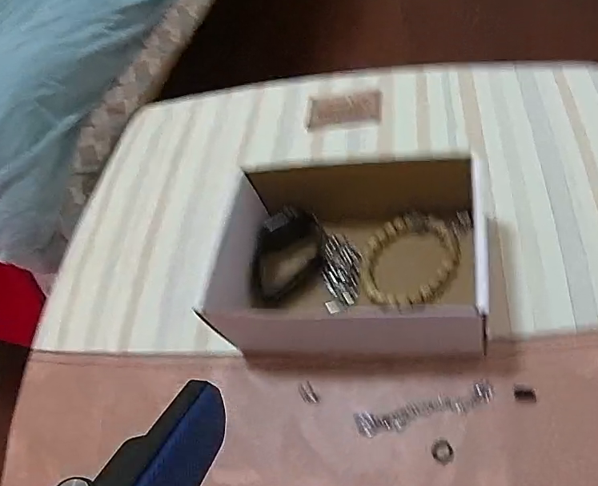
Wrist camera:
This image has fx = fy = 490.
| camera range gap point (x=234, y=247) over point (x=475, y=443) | 8.5 cm |
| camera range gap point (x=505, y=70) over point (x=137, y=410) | 8.3 cm |
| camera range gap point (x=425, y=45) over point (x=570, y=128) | 85.6 cm |
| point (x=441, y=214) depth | 37.1 cm |
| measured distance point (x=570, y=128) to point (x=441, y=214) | 15.6 cm |
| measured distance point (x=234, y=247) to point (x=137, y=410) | 15.7 cm |
